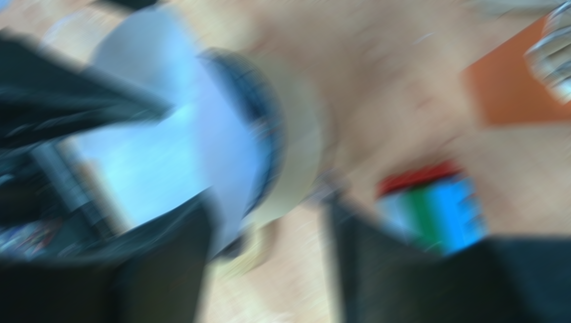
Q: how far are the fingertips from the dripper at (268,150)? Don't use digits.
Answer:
One inch
